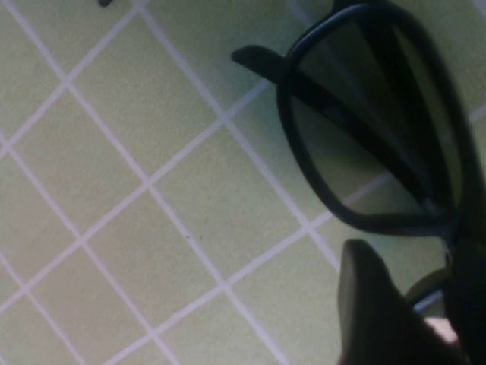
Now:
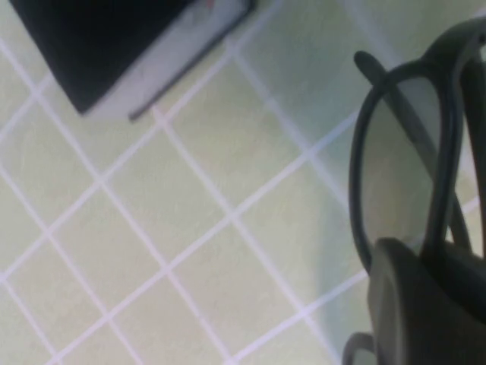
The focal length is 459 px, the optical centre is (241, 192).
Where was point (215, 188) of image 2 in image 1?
[204, 85]
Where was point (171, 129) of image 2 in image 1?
[151, 12]
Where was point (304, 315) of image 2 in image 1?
[310, 231]
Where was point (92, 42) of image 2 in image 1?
out of view
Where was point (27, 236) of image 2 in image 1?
out of view
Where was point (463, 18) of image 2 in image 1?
out of view
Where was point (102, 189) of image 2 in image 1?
[69, 90]
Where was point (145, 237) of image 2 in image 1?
[122, 147]
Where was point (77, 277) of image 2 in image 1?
[44, 197]
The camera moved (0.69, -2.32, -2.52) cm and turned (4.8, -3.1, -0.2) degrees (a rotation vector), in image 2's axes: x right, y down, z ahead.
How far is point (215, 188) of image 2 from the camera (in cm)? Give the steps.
In image 1: (204, 85)
Lens distortion: small
Without the rotation = (204, 85) rotated by (-4.8, 3.1, 0.2) degrees = (230, 125)
Parallax in y = 125 - 188 = -63 px
Pixels from centre = 125 - 192 = -67 px
Depth = (focal length * move down - pixels from centre * move ahead) / parallax = (459 * (-2.32) - (-67) * (-2.52)) / (-63) = (-1064.88 - 168.84) / (-63) = -1233.72 / (-63) = 19.6 cm
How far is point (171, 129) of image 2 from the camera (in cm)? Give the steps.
In image 1: (151, 12)
Lens distortion: small
Without the rotation = (151, 12) rotated by (-4.8, 3.1, 0.2) degrees = (179, 56)
Parallax in y = 56 - 129 = -73 px
Pixels from centre = 56 - 192 = -136 px
Depth = (focal length * move down - pixels from centre * move ahead) / parallax = (459 * (-2.32) - (-136) * (-2.52)) / (-73) = (-1064.88 - 342.72) / (-73) = -1407.6 / (-73) = 19.3 cm
